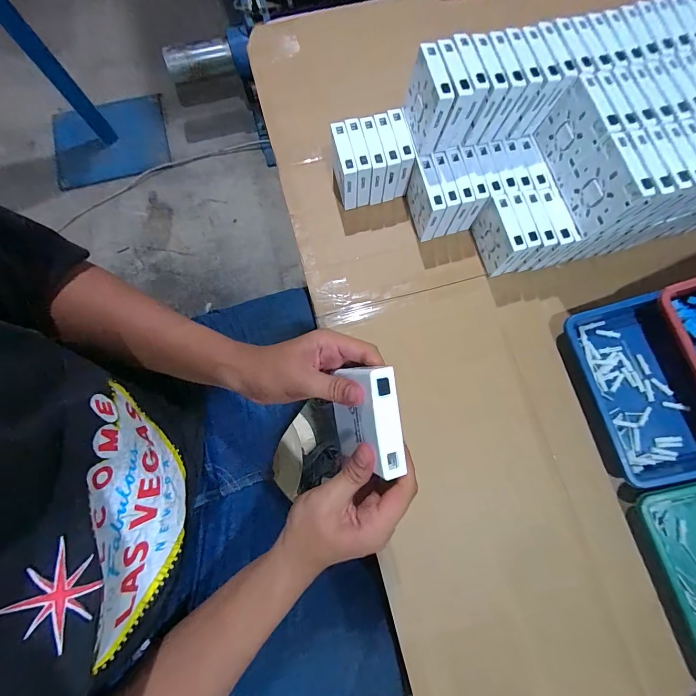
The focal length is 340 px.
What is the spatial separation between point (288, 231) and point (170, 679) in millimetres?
1318

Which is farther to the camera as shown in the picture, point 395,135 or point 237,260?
point 237,260

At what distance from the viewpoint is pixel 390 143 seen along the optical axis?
48.8 cm

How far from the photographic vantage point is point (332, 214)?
561 millimetres

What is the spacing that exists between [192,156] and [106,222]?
0.432 m

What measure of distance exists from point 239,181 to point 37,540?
148.1cm

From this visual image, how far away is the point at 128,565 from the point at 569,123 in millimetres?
677

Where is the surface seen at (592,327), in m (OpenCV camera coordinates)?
(0.359, -0.031, 0.494)

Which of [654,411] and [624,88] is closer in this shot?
[624,88]

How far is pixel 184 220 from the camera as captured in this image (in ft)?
4.572

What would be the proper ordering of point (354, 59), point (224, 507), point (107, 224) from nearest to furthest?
point (224, 507) < point (354, 59) < point (107, 224)

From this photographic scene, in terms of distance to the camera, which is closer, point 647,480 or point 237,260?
point 647,480

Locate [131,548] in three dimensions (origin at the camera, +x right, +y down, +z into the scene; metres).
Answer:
(-0.183, 0.169, 0.299)

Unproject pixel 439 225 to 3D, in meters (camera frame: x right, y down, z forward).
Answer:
(0.137, -0.184, 0.509)

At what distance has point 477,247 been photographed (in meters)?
0.544

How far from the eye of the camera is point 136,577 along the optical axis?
30.7 centimetres

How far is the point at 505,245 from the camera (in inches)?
18.70

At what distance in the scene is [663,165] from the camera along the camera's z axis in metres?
0.374

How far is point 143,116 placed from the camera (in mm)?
1505

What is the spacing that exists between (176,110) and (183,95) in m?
0.065

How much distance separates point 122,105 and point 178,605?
193.0 centimetres

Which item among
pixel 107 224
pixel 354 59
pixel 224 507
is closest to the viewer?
pixel 224 507

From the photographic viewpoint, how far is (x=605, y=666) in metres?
0.402
